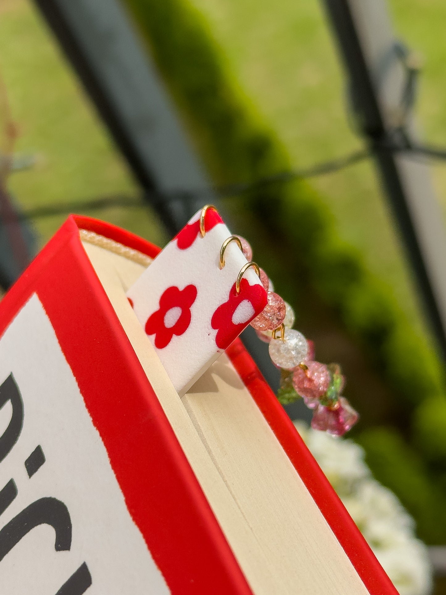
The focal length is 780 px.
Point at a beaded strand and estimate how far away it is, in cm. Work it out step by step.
Position in the image: (301, 365)
Opposite edges: (237, 236), (342, 434)
Size in pixels = √((342 − 237)² + (434 − 236)²) = 224 px
True size ≈ 4.4 cm
Depth = focal length × true size / size in pixels = 780 × 4.4 / 224 = 15.3 cm
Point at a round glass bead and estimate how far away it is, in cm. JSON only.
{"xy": [311, 382], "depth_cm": 15.2}
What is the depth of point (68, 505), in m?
0.125
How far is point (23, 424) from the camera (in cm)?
13.5
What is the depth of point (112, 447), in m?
0.123
